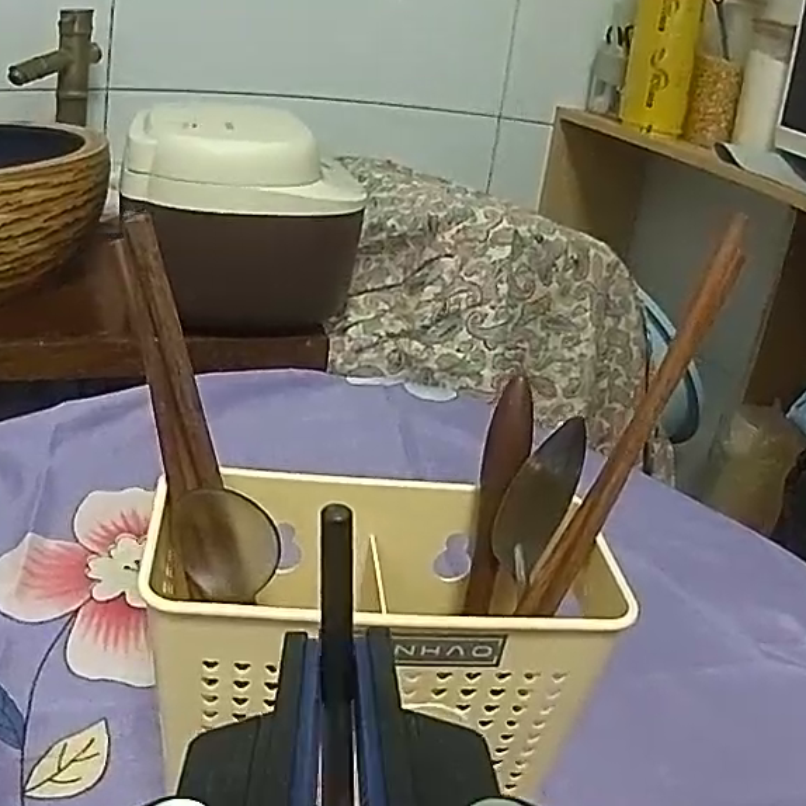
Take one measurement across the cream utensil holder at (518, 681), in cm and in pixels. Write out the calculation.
True span ≈ 13.2 cm
Edges: (148, 623), (616, 641)
Span in pixels = √((616 - 148)² + (641 - 623)²) = 468 px
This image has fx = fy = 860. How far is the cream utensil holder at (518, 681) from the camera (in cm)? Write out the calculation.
Depth = focal length · true span / span in pixels = 860 · 13.2 / 468 = 24.3 cm
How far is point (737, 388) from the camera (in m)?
1.172
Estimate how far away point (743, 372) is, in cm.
115.9
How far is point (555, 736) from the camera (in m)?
0.259
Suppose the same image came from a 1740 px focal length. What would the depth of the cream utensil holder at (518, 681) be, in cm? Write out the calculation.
Depth = focal length · true span / span in pixels = 1740 · 13.2 / 468 = 49.1 cm
